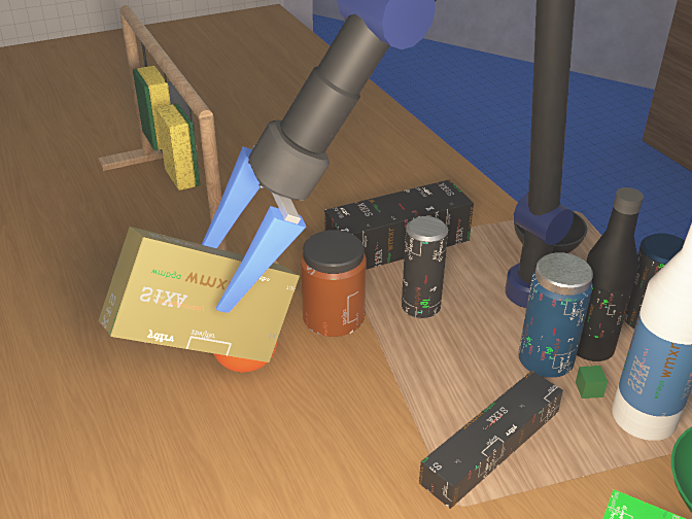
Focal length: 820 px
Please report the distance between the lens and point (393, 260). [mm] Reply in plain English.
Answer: In camera coordinates, point (393, 260) has a depth of 1181 mm.
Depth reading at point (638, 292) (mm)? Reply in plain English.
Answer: The depth at point (638, 292) is 1036 mm.
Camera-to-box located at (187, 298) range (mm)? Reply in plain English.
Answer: The box located at (187, 298) is at a depth of 736 mm.
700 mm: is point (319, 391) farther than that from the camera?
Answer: yes
